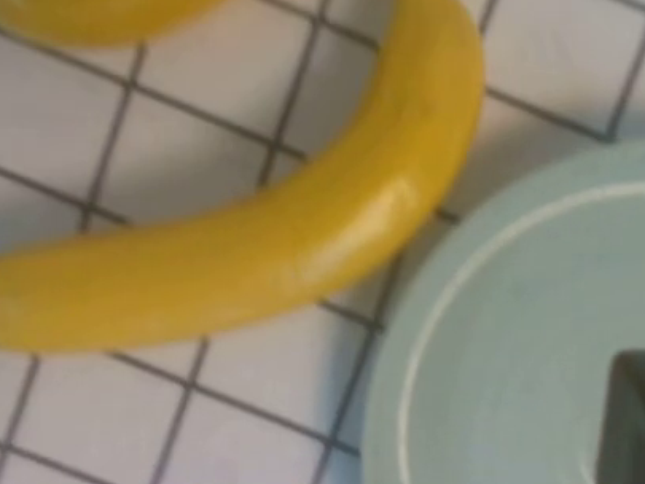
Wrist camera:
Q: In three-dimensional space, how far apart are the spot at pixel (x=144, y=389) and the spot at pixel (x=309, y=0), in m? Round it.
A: about 0.14 m
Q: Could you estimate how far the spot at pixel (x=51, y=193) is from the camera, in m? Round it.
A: about 0.31 m
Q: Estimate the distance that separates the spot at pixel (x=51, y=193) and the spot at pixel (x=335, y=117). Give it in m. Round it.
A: about 0.09 m
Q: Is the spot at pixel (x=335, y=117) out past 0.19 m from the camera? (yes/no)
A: yes
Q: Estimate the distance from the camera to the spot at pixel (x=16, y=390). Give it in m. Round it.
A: about 0.32 m
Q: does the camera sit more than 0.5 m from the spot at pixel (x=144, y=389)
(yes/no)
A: no
